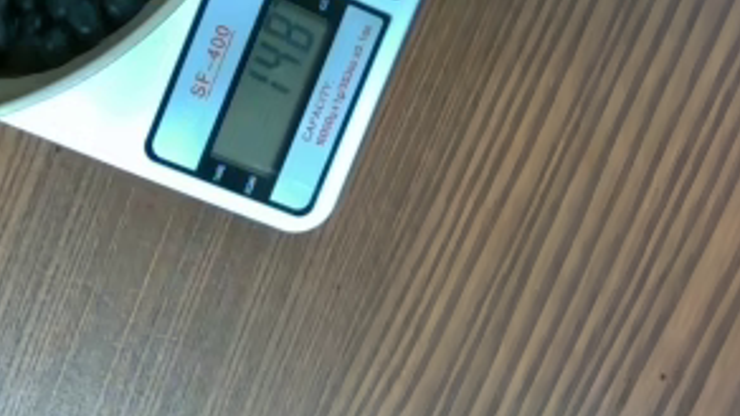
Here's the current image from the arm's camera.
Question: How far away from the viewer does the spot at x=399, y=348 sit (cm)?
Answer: 28.7 cm

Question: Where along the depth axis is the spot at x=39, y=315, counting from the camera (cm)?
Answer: 26.2 cm

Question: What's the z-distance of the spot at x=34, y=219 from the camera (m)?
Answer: 0.257 m

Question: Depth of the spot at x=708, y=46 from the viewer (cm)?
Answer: 29.2 cm

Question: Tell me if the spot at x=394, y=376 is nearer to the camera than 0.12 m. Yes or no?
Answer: No

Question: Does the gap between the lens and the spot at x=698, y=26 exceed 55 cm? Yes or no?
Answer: No

